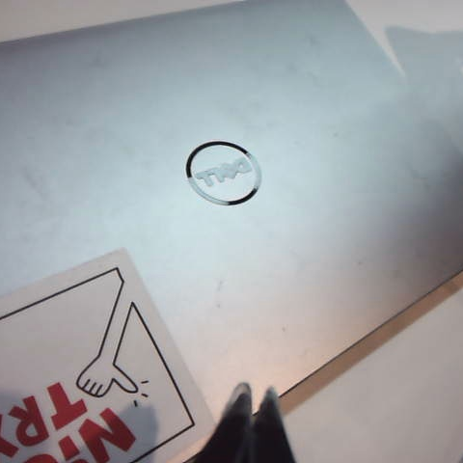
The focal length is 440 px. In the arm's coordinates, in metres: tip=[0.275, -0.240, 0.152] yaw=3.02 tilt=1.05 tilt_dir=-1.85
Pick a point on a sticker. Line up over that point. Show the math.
Sticker: at (68, 371)
Going straight down, the gripper lands at: (207, 444)
Offset right in the picture ~ -0.058 m
Offset up in the picture ~ 0.024 m
Picture right, in the arm's axes = (cos(yaw), sin(yaw)) = (cos(3.02), sin(3.02)) = (-0.993, 0.121)
Picture up, in the arm's axes = (-sin(yaw), cos(yaw)) = (-0.121, -0.993)
Move = offset right * picture right + offset up * picture up = -0.058 * (-0.993, 0.121) + 0.024 * (-0.121, -0.993) = (0.055, -0.031) m
Goal = tip + move = (0.275, -0.240) + (0.055, -0.031) = (0.330, -0.271) m
Distance to move = sqrt(0.055**2 + (-0.031)**2) = 0.063 m
Lined up to begin with (within 0.02 m)? 0.063 >= 0.02, so no
